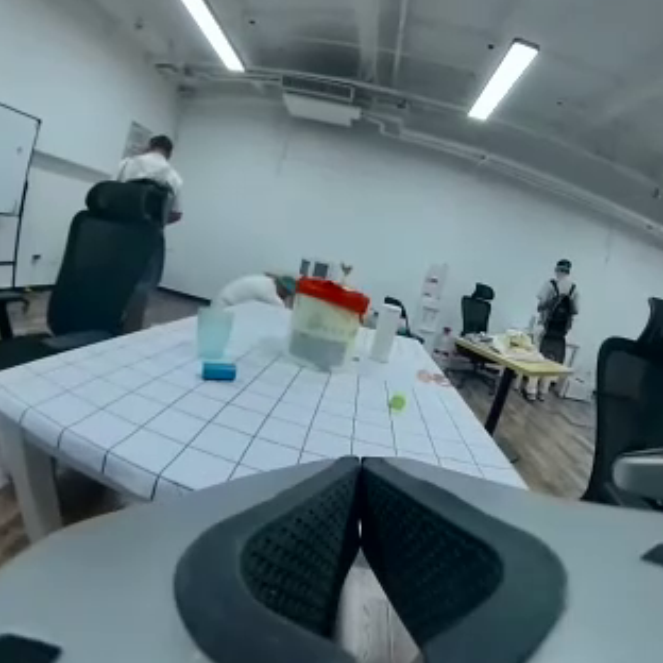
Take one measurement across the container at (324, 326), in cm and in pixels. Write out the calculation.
Physical span: about 15.8 cm
Edge pixels: (294, 314), (356, 336)
Apparent span = sqrt((356 - 294)^2 + (336 - 314)^2) = 66 px
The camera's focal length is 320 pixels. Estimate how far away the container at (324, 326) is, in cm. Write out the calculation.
Distance = focal length * physical span / apparent span = 320 * 15.8 / 66 = 76.6 cm
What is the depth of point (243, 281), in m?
2.691
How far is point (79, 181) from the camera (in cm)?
280.1
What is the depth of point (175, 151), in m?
4.155
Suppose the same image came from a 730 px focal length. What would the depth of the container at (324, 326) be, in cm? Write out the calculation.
Distance = focal length * physical span / apparent span = 730 * 15.8 / 66 = 174.8 cm
